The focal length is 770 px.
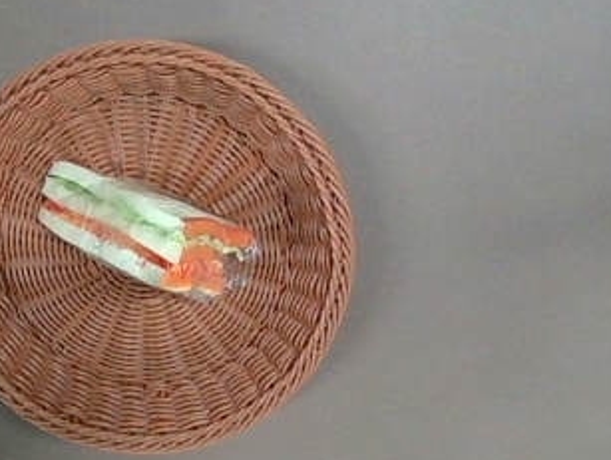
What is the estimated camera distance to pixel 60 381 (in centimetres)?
55.5

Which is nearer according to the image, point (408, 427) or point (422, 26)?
point (422, 26)

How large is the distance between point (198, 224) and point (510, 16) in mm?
269

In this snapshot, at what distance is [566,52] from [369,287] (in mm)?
214

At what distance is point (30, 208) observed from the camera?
54.7cm

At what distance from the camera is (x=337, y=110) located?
57.3cm

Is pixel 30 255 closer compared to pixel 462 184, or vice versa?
pixel 30 255

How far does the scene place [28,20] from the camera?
530 millimetres

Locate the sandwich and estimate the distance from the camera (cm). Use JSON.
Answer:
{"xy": [142, 228], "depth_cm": 46.9}

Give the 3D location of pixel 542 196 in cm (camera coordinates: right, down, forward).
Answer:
(17.1, -2.3, 60.6)

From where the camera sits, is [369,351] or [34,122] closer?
[34,122]

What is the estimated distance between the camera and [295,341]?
56.2cm

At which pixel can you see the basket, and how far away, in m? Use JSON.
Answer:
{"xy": [16, 319], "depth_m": 0.554}

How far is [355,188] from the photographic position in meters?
0.586

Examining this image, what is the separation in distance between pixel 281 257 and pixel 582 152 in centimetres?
23.0

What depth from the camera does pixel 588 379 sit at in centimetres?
64.2

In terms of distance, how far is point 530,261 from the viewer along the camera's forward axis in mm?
616

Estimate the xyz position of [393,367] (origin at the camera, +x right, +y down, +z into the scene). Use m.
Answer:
(0.067, 0.109, 0.619)

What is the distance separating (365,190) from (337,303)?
0.091m
